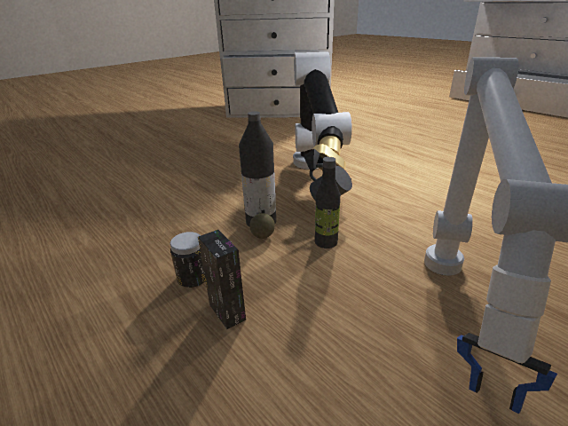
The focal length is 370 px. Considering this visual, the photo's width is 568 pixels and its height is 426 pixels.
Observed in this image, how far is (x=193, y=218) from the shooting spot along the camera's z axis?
3.535ft

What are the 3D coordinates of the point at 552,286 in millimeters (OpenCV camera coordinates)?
(582, 159, 797)

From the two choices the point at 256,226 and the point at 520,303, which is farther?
the point at 256,226

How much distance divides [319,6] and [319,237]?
48.38 inches

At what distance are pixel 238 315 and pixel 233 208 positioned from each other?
465 millimetres

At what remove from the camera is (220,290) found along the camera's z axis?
66.7 centimetres

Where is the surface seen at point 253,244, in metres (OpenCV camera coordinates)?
(-0.080, 0.082, 0.959)

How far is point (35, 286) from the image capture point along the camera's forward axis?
33.11 inches

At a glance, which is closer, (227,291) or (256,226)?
(227,291)

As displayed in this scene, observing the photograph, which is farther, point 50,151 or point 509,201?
point 50,151

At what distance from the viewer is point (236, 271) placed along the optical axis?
0.67 meters

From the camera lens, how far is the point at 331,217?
89.0 centimetres

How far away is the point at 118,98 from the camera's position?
7.831ft

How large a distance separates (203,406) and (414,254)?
1.934 feet

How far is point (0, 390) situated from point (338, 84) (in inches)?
96.62

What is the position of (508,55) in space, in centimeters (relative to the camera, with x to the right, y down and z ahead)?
(122.2, -85.9, 200.6)

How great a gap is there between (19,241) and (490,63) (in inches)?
46.26

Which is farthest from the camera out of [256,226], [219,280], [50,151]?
[50,151]

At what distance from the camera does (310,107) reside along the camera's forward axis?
49.95 inches

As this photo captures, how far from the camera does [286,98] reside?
1.87 m

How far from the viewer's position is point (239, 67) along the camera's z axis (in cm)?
175.8

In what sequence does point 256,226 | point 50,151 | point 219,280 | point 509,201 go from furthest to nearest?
point 50,151 > point 256,226 > point 219,280 > point 509,201

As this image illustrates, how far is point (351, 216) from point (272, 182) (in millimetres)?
258
